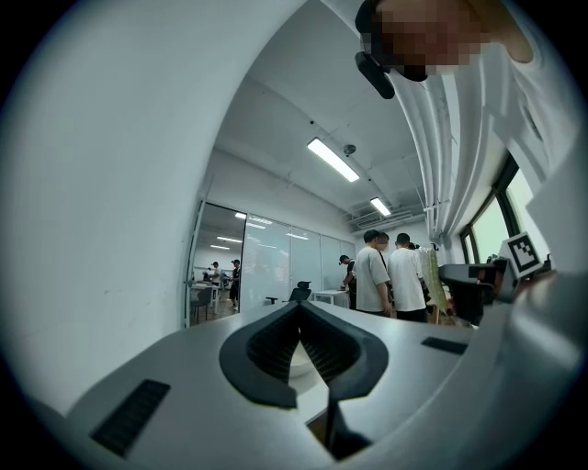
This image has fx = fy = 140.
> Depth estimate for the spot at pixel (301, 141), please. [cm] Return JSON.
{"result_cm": 227}
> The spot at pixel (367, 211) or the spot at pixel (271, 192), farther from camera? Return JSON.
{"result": "spot at pixel (367, 211)"}
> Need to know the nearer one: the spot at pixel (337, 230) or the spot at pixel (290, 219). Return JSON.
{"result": "spot at pixel (290, 219)"}
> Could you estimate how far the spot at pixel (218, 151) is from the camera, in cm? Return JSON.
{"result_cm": 248}
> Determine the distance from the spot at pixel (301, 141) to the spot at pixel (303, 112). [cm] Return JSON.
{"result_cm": 57}
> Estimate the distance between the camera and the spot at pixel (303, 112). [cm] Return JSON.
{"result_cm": 173}
